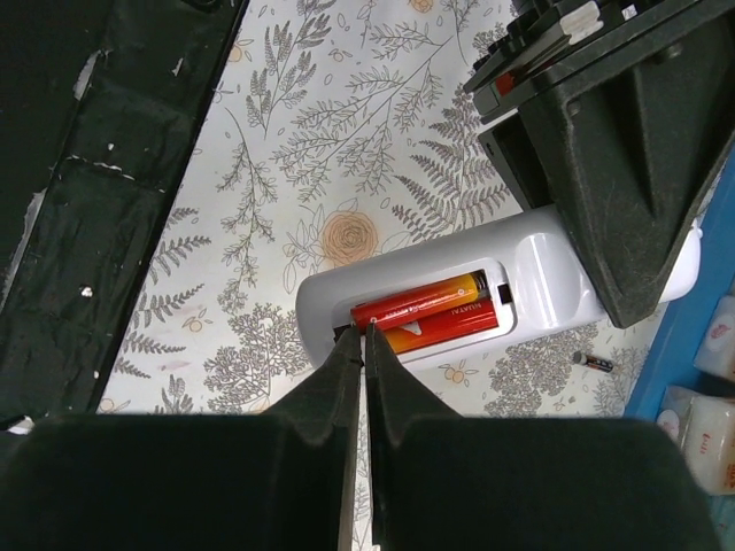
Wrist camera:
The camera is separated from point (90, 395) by 0.281 metres.
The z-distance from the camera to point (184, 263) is 0.286 metres.
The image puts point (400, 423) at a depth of 0.074 metres.
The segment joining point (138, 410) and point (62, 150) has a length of 0.165 metres.
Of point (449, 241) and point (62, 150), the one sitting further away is point (62, 150).
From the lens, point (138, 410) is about 0.288 metres away.
